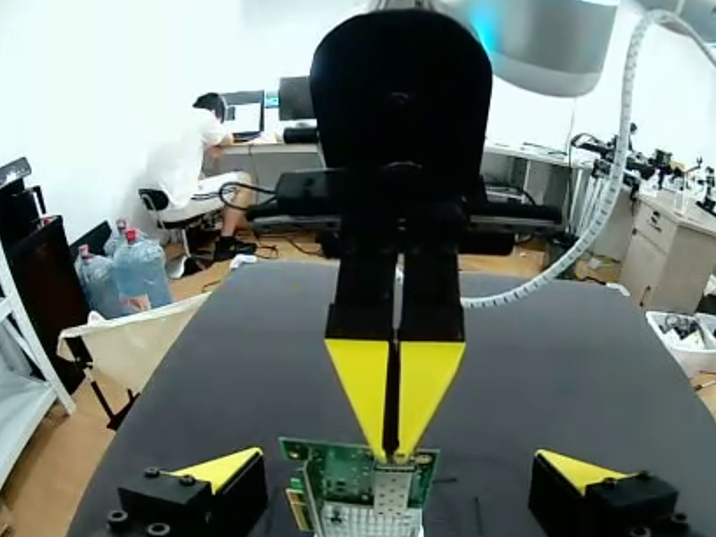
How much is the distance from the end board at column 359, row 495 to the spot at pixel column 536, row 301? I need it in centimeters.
Roughly 45.1 cm
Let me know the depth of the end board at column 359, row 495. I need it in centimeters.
Roughly 14.5 cm
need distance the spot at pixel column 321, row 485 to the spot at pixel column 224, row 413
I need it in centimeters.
Roughly 21.8 cm
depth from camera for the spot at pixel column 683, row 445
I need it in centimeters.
Roughly 24.7 cm
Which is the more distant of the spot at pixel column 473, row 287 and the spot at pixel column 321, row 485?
The spot at pixel column 473, row 287
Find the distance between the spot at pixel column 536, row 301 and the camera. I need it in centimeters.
Roughly 50.4 cm
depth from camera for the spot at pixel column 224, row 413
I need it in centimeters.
Roughly 32.6 cm
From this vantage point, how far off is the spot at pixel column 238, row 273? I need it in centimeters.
Roughly 57.4 cm
